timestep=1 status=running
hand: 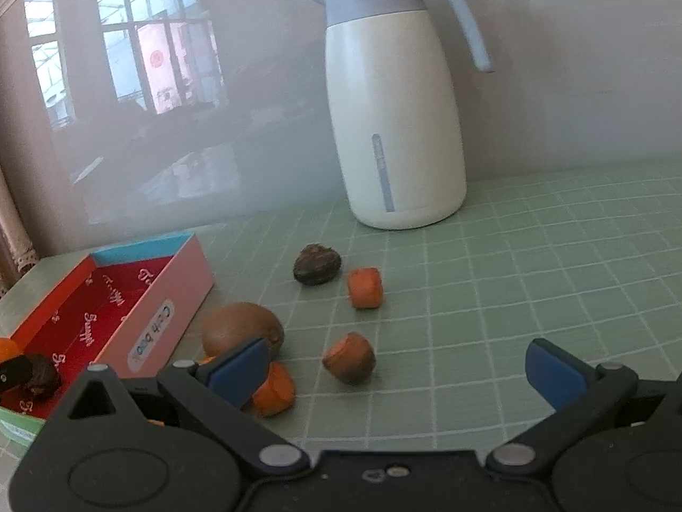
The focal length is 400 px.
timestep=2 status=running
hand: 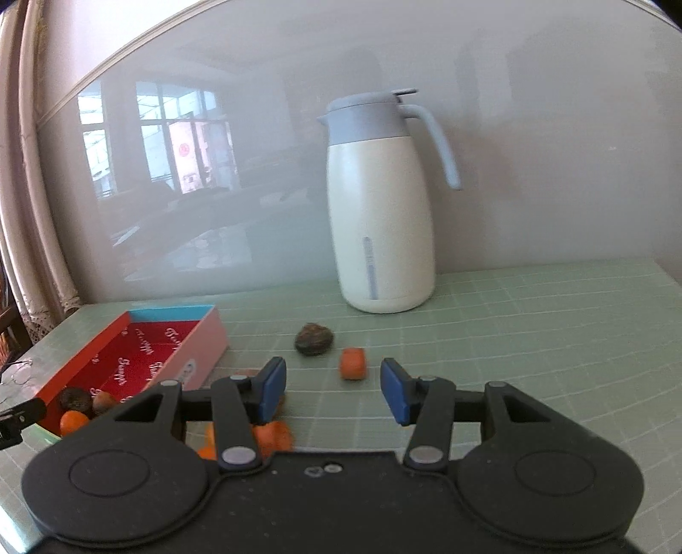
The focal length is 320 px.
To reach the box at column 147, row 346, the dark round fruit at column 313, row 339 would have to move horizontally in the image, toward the left.
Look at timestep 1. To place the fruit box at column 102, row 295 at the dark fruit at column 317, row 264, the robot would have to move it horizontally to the right in the image.
